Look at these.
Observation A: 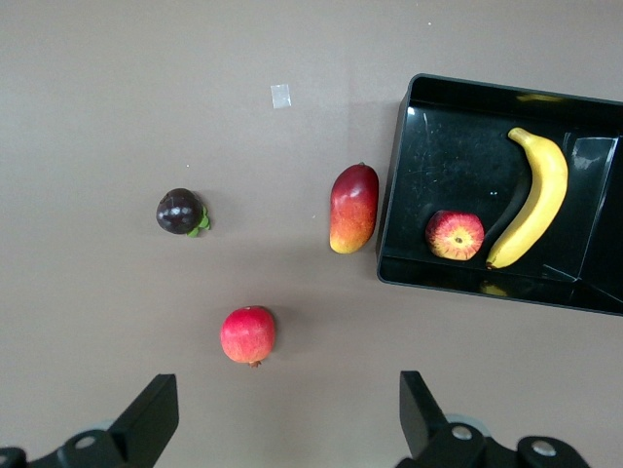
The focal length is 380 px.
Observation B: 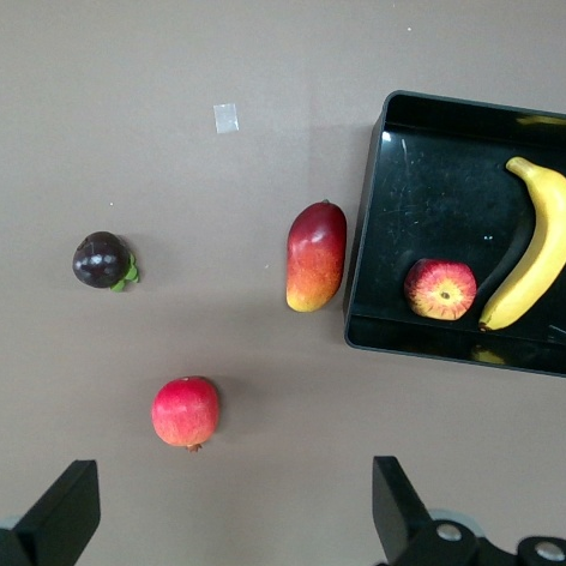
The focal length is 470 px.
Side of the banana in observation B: right.
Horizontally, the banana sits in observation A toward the right.
